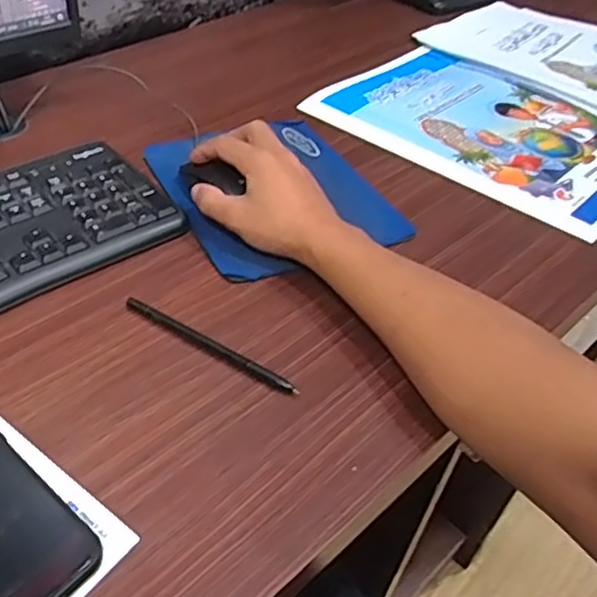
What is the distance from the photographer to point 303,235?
487 millimetres

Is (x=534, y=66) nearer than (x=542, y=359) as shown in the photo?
No

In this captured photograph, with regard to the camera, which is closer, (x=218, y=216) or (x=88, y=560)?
(x=88, y=560)

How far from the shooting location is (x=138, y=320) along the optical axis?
46.2 cm

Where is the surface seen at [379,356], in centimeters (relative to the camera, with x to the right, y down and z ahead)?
(5.3, 3.9, 46.1)

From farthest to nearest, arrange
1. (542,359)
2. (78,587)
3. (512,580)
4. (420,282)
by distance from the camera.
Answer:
1. (512,580)
2. (420,282)
3. (542,359)
4. (78,587)

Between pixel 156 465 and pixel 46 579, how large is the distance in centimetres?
8.8

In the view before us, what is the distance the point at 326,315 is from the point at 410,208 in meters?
0.231

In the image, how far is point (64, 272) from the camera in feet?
1.560

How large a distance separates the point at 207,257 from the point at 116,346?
0.113 m

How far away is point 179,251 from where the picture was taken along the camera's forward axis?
526 mm

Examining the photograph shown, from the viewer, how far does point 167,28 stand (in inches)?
35.13

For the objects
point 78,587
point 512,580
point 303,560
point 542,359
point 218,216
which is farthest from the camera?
point 512,580

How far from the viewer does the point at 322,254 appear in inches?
18.88

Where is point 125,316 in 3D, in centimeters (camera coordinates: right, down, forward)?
(-12.4, 1.3, 46.3)

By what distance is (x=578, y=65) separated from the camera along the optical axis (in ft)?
2.898

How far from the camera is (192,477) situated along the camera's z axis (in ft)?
1.239

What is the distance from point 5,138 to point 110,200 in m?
0.190

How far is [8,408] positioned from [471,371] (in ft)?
0.910

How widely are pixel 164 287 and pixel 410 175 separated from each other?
0.301 metres

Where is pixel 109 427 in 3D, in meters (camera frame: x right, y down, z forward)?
(-0.116, 0.079, 0.396)

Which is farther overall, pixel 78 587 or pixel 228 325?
pixel 228 325

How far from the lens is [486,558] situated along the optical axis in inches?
47.29
